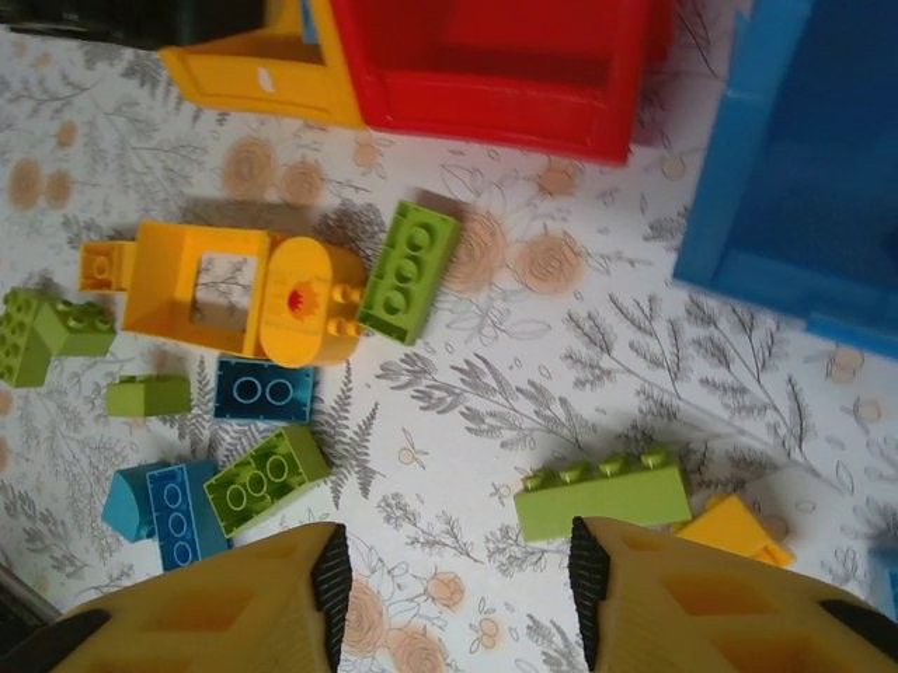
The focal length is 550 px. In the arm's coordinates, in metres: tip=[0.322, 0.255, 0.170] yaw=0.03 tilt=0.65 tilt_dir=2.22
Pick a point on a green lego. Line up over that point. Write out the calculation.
Green lego: pixel (423, 237)
Spot straight below the gripper: (600, 443)
Offset right in the picture ≈ -0.077 m
Offset up in the picture ≈ 0.096 m
Picture right, in the arm's axes = (cos(yaw), sin(yaw)) = (cos(0.03), sin(0.03)) = (1.000, 0.030)
Picture up, in the arm's axes = (-sin(yaw), cos(yaw)) = (-0.030, 1.000)
Move = offset right * picture right + offset up * picture up = -0.077 * (1.000, 0.030) + 0.096 * (-0.030, 1.000) = (-0.080, 0.094) m
Goal = tip + move = (0.322, 0.255) + (-0.080, 0.094) = (0.242, 0.349) m
Distance to move = sqrt((-0.080)^2 + 0.094^2) = 0.123 m
Lined up before the move (within 0.02 m)? 0.123 >= 0.02, so no
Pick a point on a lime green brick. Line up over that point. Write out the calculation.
Lime green brick: pixel (640, 490)
Spot straight below the gripper: (600, 443)
Offset right in the picture ≈ 0.019 m
Offset up in the picture ≈ -0.013 m
Picture right, in the arm's axes = (cos(yaw), sin(yaw)) = (cos(0.03), sin(0.03)) = (1.000, 0.030)
Picture up, in the arm's axes = (-sin(yaw), cos(yaw)) = (-0.030, 1.000)
Move = offset right * picture right + offset up * picture up = 0.019 * (1.000, 0.030) + (-0.013) * (-0.030, 1.000) = (0.019, -0.012) m
Goal = tip + move = (0.322, 0.255) + (0.019, -0.012) = (0.341, 0.243) m
Distance to move = sqrt(0.019^2 + (-0.012)^2) = 0.022 m
Lined up before the move (within 0.02 m)? 0.022 >= 0.02, so no
